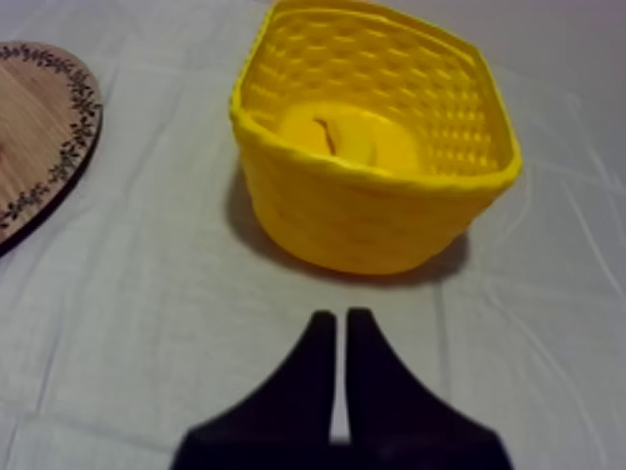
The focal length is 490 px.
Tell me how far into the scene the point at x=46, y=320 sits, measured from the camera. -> 10.2 inches.
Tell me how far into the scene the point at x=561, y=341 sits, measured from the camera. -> 12.9 inches.
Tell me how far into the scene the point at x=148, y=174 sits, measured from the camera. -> 13.8 inches.
